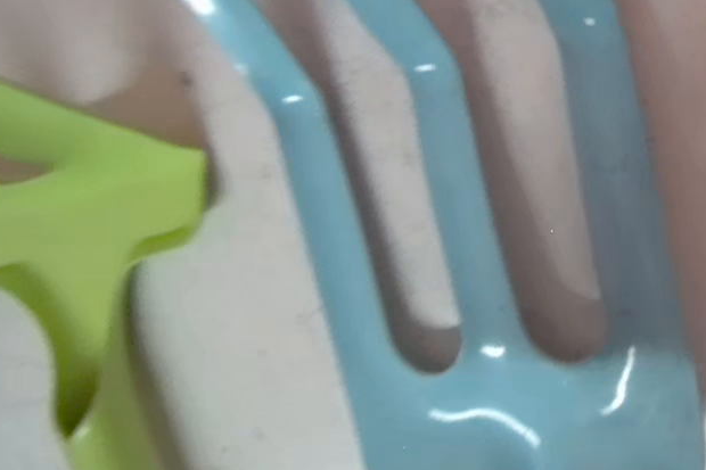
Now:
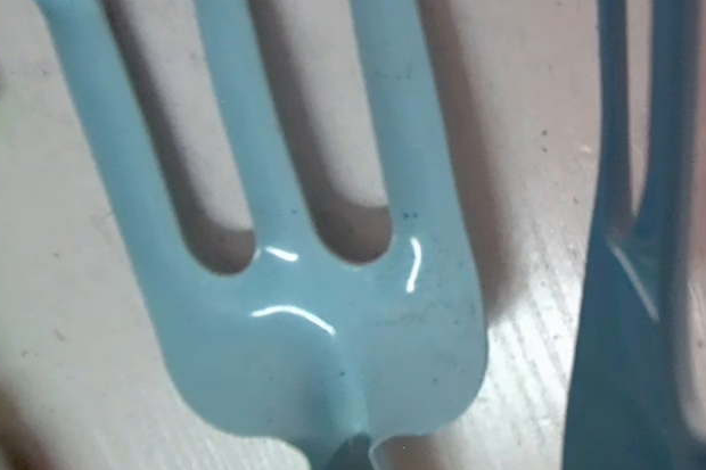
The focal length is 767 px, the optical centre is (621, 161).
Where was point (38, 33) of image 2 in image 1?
[264, 137]
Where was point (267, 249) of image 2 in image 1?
[472, 349]
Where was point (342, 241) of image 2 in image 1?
[549, 340]
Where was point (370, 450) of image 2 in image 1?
out of view
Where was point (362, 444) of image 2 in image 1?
out of view
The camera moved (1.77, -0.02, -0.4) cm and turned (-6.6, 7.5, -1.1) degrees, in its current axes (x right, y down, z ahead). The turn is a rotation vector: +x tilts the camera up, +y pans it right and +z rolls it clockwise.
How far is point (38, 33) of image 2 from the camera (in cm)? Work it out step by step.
In image 1: (264, 137)
Lens distortion: small, but non-square pixels can throw off triangulation
Depth by eye ≈ 12.6 cm
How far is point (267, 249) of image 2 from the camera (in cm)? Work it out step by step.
In image 1: (472, 349)
Lens distortion: small, but non-square pixels can throw off triangulation
Depth by eye ≈ 12.6 cm
